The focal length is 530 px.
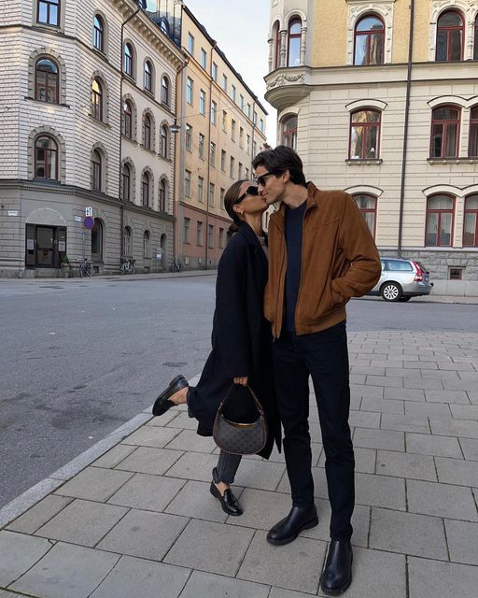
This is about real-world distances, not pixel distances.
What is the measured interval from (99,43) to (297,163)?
31654 millimetres

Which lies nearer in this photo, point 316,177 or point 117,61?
point 316,177

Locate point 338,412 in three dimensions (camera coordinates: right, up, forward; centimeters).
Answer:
(45, -51, 238)

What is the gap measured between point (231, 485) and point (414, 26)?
24552 mm

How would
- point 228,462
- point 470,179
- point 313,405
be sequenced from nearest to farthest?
point 228,462
point 313,405
point 470,179

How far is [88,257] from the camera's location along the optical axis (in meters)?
28.9

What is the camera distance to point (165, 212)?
38531mm

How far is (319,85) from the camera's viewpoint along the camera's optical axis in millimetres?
23609

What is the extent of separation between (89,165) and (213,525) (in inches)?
1132

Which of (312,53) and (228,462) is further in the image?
(312,53)

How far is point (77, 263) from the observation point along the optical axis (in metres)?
28.1

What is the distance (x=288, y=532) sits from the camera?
8.25ft

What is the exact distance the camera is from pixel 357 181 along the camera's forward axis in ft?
77.2

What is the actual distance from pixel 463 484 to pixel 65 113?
28326 mm

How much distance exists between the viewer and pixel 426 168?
75.3 feet

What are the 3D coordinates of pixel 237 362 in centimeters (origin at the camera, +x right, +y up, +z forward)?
(-1, -30, 248)

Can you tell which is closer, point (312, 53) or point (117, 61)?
point (312, 53)

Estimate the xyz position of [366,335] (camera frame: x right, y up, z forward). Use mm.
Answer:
(2161, -625, 8977)

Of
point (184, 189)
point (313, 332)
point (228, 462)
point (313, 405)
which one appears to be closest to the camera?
point (313, 332)

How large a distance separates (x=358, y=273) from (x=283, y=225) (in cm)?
44

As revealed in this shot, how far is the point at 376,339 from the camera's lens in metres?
8.58

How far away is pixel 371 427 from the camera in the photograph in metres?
4.14

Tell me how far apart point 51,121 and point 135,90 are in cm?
818
